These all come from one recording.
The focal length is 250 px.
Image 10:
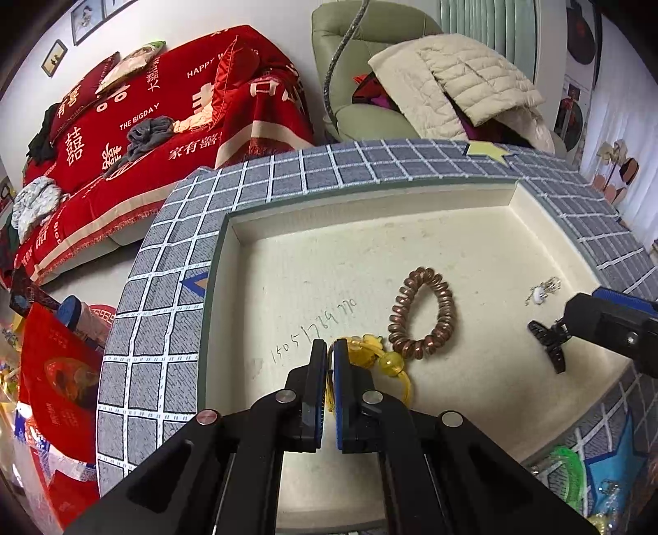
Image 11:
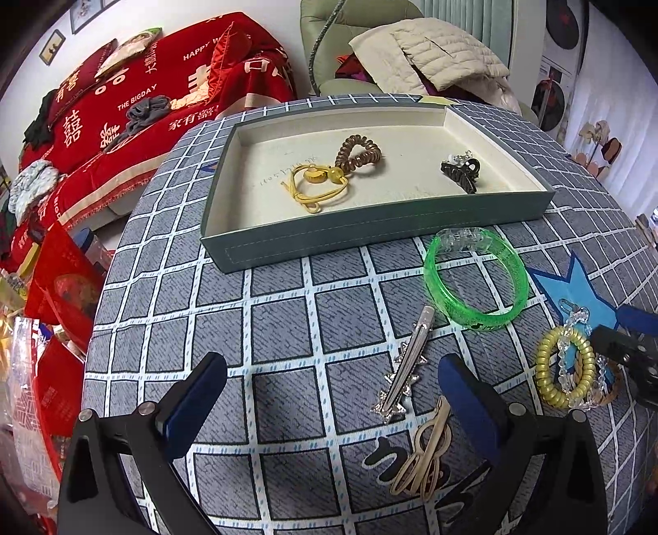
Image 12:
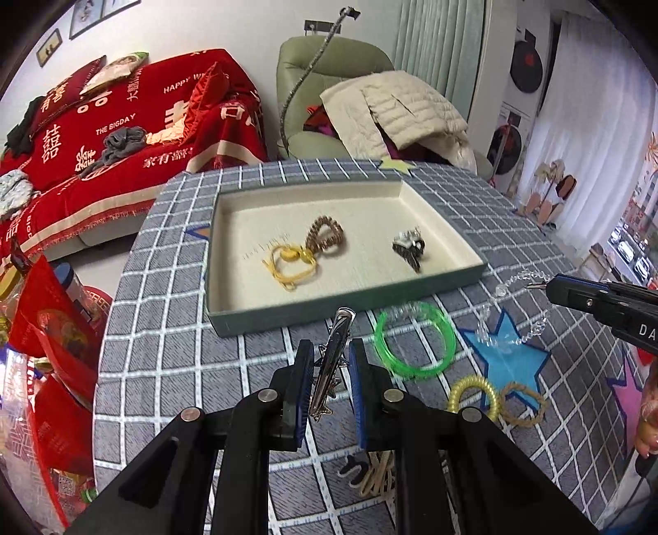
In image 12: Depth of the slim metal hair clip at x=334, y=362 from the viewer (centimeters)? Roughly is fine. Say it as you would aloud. twelve centimetres
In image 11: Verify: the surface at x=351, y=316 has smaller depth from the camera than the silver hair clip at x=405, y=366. no
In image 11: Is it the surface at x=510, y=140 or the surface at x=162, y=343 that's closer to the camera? the surface at x=162, y=343
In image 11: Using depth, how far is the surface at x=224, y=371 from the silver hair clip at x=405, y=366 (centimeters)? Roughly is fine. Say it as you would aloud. nine centimetres
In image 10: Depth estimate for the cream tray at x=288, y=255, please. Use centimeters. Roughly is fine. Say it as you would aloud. twenty centimetres
